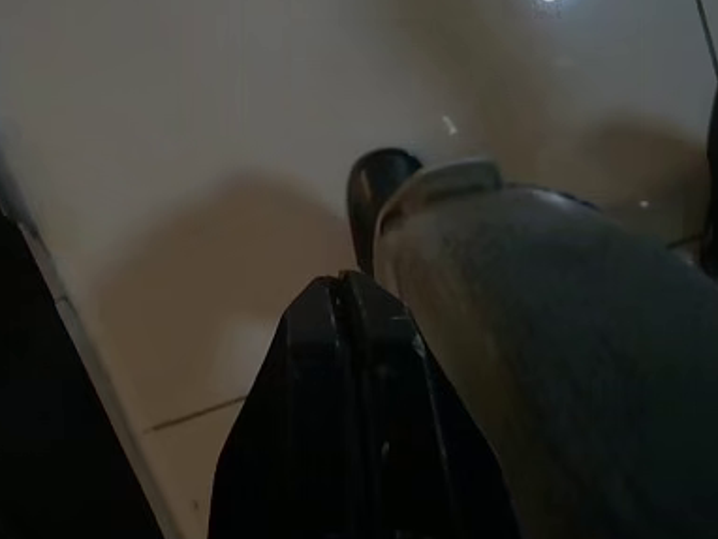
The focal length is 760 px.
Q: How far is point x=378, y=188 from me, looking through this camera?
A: approximately 0.573 metres
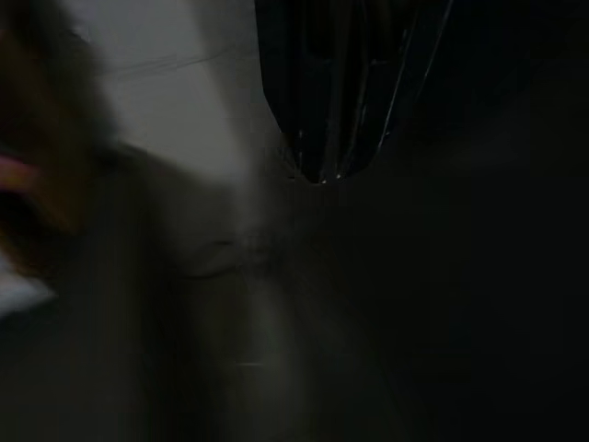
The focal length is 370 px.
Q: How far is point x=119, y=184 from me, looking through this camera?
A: approximately 0.878 metres
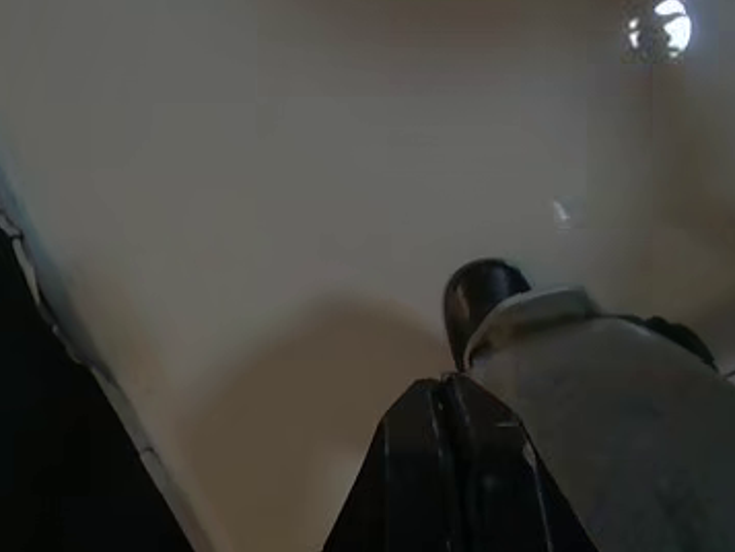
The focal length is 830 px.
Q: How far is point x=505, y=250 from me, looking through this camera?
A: approximately 0.596 metres
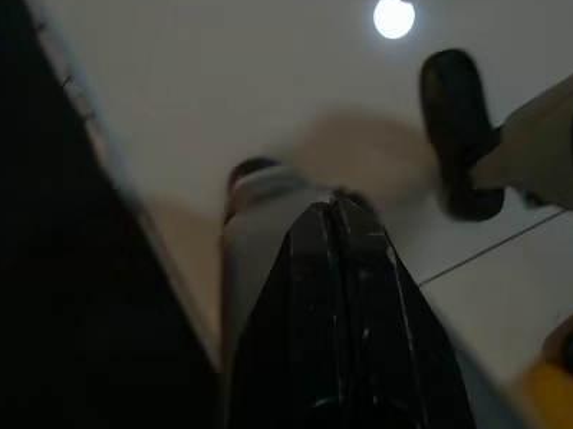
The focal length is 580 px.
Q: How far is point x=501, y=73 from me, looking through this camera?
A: approximately 0.629 metres
